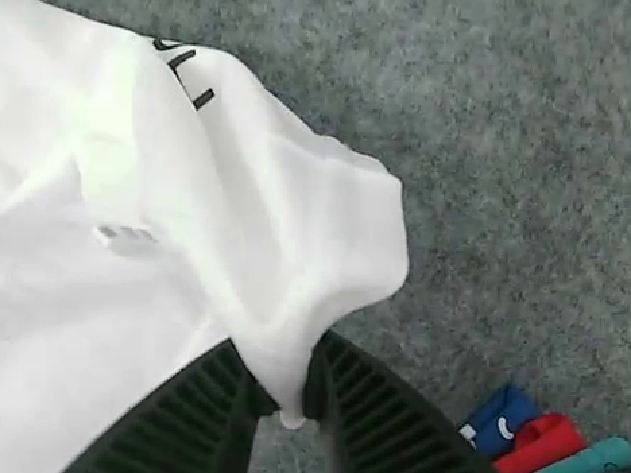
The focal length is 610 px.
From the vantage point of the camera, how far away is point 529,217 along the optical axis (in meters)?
0.240

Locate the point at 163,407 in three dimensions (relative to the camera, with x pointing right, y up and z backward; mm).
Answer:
(-25, -28, -101)

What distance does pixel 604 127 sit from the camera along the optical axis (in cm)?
24.6

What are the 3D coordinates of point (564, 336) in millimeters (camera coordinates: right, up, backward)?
(101, -41, -249)

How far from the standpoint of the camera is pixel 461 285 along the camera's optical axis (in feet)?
0.769

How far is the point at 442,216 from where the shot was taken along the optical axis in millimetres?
230

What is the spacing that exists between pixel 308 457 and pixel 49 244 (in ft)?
0.387

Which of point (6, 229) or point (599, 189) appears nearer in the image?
point (6, 229)

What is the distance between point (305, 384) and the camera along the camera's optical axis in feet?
0.408

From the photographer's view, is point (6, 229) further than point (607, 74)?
No

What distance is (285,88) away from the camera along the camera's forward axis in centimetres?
21.0

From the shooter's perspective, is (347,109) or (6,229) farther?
(347,109)

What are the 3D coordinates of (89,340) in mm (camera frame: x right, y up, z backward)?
(-63, -29, -173)

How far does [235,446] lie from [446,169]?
0.505ft

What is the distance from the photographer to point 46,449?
0.171 meters

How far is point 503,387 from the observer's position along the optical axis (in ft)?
0.797

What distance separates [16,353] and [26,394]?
0.038 feet

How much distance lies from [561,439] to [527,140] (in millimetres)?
112

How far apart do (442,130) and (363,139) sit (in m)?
0.032

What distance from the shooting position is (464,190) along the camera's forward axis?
23.1cm

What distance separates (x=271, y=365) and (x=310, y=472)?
0.391ft
